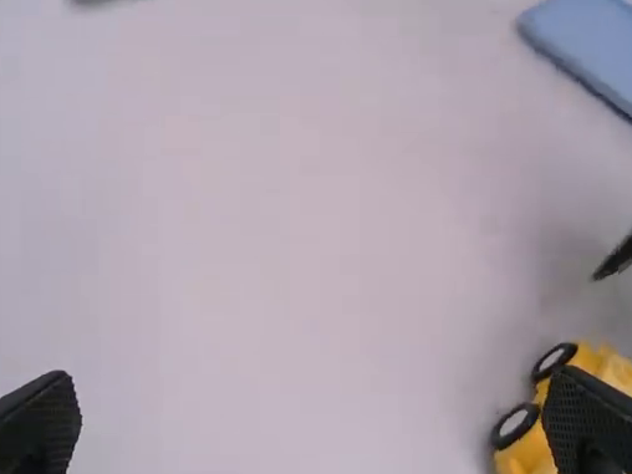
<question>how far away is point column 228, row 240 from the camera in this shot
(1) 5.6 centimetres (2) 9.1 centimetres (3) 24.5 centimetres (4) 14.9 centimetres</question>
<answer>3</answer>
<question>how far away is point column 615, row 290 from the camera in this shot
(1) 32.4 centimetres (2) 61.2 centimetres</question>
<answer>1</answer>
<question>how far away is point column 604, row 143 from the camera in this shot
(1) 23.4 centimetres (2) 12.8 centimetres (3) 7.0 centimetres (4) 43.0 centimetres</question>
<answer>4</answer>
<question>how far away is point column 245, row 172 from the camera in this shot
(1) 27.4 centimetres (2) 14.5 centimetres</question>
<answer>1</answer>
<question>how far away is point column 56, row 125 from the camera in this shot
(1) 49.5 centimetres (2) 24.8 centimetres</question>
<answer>2</answer>
